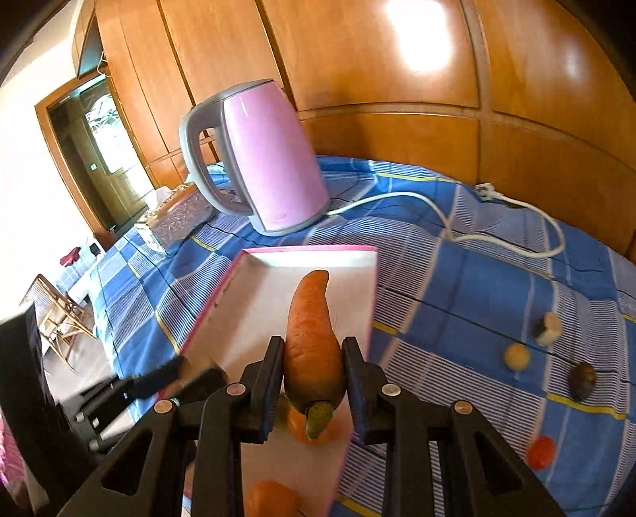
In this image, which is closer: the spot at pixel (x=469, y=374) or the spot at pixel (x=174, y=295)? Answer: the spot at pixel (x=469, y=374)
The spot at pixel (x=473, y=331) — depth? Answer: roughly 0.205 metres
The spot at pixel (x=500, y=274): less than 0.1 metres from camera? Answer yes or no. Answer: no
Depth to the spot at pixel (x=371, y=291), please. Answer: roughly 0.227 metres
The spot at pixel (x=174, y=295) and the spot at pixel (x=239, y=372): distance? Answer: roughly 0.197 metres
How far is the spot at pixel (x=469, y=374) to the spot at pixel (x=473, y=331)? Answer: roughly 0.047 metres
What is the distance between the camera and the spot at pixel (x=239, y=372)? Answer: roughly 0.232 metres
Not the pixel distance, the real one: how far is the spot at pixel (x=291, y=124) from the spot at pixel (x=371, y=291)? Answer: roughly 0.255 metres
